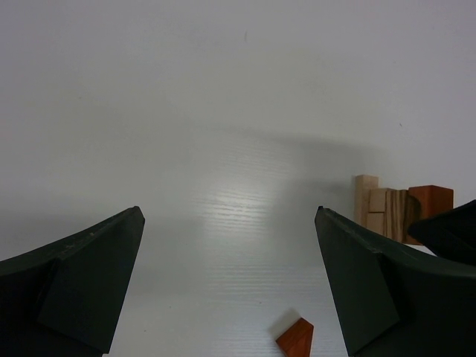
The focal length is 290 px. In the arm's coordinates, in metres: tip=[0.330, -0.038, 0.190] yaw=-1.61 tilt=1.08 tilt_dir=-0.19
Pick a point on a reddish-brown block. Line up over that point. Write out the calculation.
Reddish-brown block: pixel (294, 342)
Spot straight below the gripper: (190, 226)
Error right in the image ≈ 0.113 m
Error up in the image ≈ -0.127 m
Image right, in the arm's axes = (cos(yaw), sin(yaw)) = (cos(-1.61), sin(-1.61)) = (-0.039, -0.999)
Image up, in the arm's axes = (-sin(yaw), cos(yaw)) = (0.999, -0.039)
Move = error right · image right + error up · image up = 0.113 · (-0.039, -0.999) + (-0.127) · (0.999, -0.039) = (-0.131, -0.108) m
Target = tip + move = (0.330, -0.038) + (-0.131, -0.108) = (0.199, -0.146) m
Distance to move = √((-0.131)² + (-0.108)²) = 0.170 m
Lined up before the move (within 0.02 m)? 0.170 ≥ 0.02, so no
